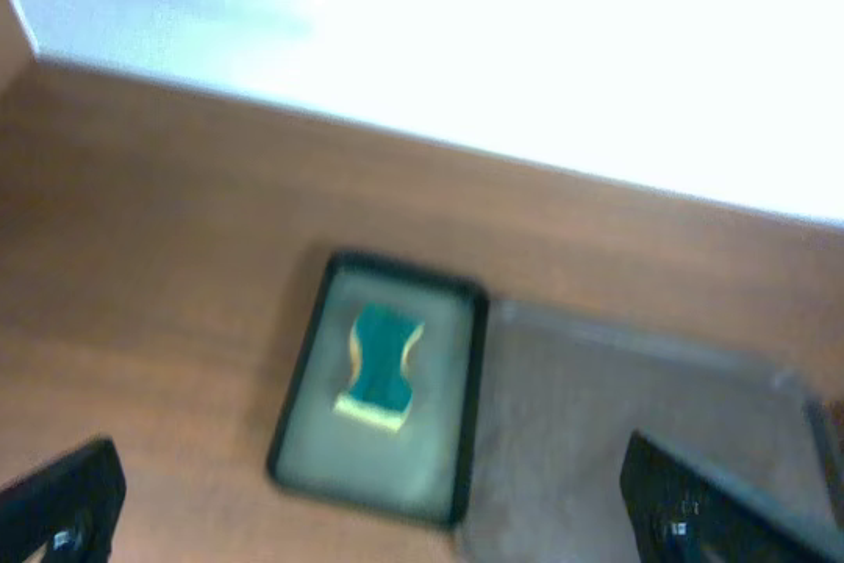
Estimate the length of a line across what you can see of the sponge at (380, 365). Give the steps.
True size ≈ 12.2 cm
Opposite edges: (368, 423), (393, 309)
Apparent size = √((393 - 368)² + (423 - 309)²) = 117 px
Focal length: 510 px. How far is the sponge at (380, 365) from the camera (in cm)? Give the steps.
Distance = focal length × true size / apparent size = 510 × 12.2 / 117 = 53.2 cm
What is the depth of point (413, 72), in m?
0.686
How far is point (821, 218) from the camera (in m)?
0.780
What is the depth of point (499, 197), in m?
0.718
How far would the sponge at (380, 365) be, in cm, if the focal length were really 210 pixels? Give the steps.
Distance = focal length × true size / apparent size = 210 × 12.2 / 117 = 21.9 cm
